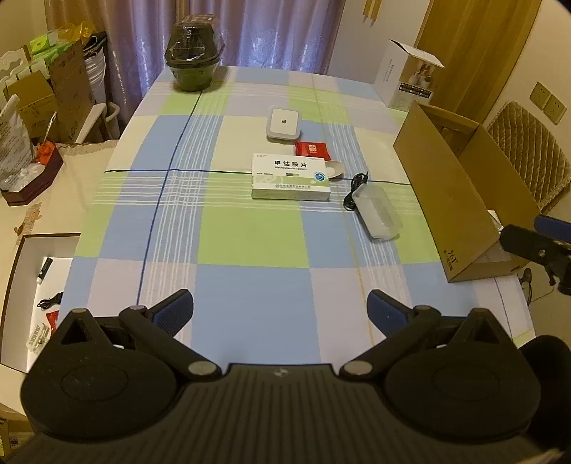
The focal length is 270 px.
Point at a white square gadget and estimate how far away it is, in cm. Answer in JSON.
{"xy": [284, 124], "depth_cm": 47.3}
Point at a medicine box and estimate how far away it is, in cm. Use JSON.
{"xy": [291, 177], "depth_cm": 40.5}
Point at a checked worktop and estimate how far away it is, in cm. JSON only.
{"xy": [250, 286], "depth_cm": 32.4}
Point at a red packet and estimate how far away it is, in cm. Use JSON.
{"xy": [312, 149], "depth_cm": 46.4}
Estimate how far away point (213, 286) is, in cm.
31.6
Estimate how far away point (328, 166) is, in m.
0.458
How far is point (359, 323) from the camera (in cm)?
31.3
